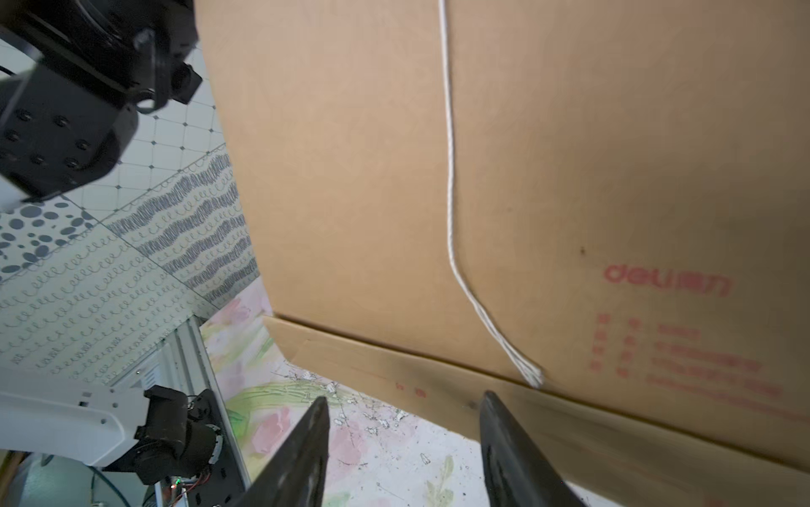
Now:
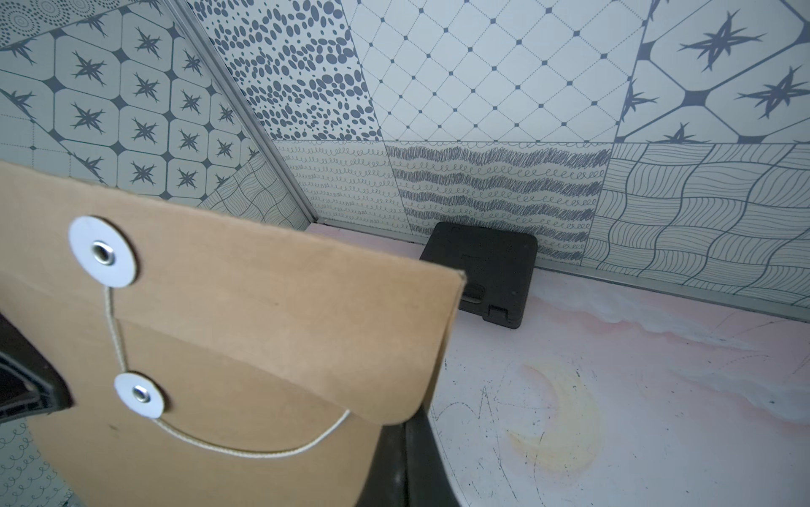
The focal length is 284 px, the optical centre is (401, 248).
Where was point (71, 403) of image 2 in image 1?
moved
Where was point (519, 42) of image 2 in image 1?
out of view
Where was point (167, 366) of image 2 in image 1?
moved
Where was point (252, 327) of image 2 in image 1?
moved
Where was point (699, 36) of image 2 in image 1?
out of view
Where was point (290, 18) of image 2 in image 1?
out of view
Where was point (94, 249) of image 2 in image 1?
moved
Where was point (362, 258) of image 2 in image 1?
moved
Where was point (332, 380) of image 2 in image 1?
moved
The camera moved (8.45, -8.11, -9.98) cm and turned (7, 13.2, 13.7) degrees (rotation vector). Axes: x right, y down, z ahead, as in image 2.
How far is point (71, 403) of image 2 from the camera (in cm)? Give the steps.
Match in image 1: it moved, so can't triangulate
Estimated depth: about 14.7 cm
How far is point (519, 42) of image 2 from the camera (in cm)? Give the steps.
Match in image 1: out of view, so can't triangulate
Estimated depth: about 38.8 cm
